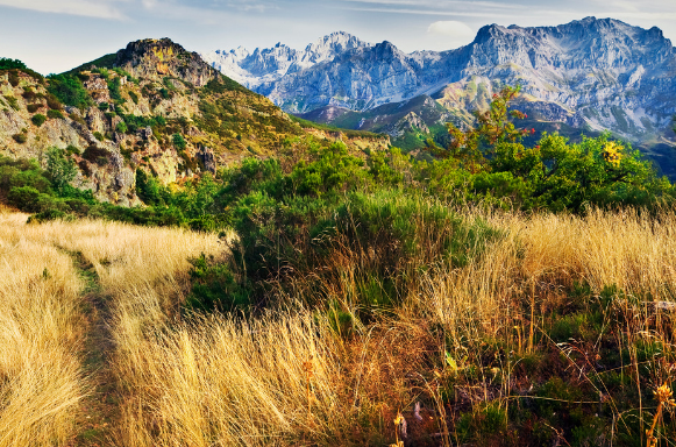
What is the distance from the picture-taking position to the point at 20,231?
35.8ft

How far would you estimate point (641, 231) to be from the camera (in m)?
4.77

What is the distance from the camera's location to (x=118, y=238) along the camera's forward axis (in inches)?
395

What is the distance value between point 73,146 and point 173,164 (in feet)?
82.3

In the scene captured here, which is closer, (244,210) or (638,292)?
(638,292)

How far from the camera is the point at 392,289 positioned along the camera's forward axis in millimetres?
3919

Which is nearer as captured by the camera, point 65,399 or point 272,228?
point 65,399

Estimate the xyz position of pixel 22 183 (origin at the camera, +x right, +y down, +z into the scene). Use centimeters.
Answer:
(-2086, -264, 2372)

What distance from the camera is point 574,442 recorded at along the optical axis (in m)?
1.88

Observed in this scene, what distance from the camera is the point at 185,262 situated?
6.68 meters

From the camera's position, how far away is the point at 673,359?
2.21 metres

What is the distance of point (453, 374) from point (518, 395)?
0.42 meters

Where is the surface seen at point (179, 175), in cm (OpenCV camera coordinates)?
(-3546, -1080, 8004)

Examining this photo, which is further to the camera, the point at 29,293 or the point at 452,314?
the point at 29,293

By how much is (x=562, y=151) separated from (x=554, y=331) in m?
11.7

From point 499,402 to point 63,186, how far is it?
50202 millimetres

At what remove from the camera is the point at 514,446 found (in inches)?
76.0

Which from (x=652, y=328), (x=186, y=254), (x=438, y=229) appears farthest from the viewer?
(x=186, y=254)

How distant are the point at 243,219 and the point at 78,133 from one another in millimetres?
64785

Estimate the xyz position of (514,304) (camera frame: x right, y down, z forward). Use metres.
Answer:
(1.69, 0.77, 3.33)

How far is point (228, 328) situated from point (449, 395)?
250 centimetres

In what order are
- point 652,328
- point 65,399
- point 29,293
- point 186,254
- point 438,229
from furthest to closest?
1. point 186,254
2. point 29,293
3. point 438,229
4. point 65,399
5. point 652,328

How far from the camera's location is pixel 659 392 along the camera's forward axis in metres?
1.47
